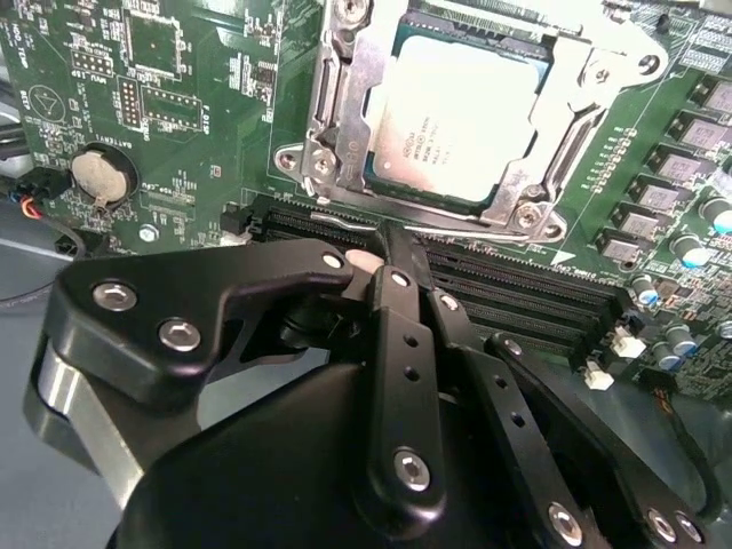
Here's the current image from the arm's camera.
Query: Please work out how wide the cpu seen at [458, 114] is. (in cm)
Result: The cpu seen at [458, 114] is roughly 4.4 centimetres across.
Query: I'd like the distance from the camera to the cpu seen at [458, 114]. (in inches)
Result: The estimated depth of the cpu seen at [458, 114] from the camera is 5.2 inches.
